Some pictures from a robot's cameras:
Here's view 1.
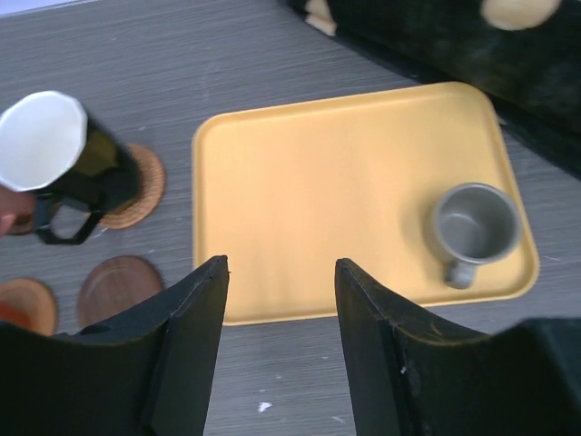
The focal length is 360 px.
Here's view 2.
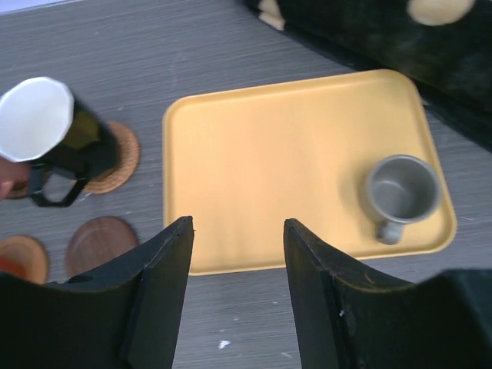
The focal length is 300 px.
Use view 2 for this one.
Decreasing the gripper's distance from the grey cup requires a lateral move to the right.
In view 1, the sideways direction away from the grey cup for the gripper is left.
